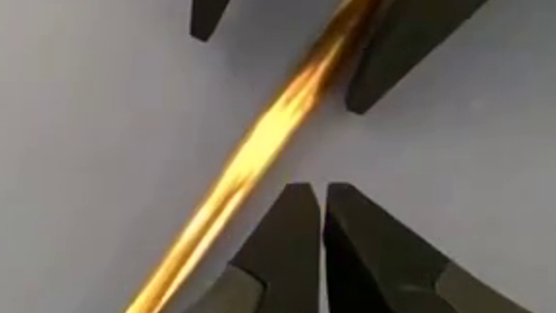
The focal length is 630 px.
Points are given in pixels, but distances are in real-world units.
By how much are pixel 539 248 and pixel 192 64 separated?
0.088 metres

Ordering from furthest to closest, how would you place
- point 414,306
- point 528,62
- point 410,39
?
point 528,62, point 410,39, point 414,306

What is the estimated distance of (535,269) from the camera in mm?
138

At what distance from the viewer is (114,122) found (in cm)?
14.4

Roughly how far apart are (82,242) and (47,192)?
14mm

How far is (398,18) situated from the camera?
0.129 m

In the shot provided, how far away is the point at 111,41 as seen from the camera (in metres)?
0.149

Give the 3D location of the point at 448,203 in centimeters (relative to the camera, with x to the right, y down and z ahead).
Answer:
(3.8, 1.0, 14.1)

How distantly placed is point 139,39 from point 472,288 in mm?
105

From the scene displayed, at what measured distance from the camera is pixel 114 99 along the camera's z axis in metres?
0.145

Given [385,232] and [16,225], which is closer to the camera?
[385,232]

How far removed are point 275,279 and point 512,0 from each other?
0.374 ft

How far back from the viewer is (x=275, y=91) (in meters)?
0.147

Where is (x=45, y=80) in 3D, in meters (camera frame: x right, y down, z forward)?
(-0.055, -0.018, 0.146)

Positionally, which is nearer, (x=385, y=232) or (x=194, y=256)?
(x=385, y=232)

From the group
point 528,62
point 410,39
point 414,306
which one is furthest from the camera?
point 528,62

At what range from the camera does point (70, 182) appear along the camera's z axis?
14.0 centimetres

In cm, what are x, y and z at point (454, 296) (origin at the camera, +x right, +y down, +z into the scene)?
(1.9, 1.5, 6.9)

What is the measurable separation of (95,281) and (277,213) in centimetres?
5.9

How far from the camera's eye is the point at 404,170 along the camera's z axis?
14.3cm

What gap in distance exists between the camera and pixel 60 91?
0.477ft

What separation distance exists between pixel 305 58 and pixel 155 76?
0.036m

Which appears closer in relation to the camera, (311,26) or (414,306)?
(414,306)
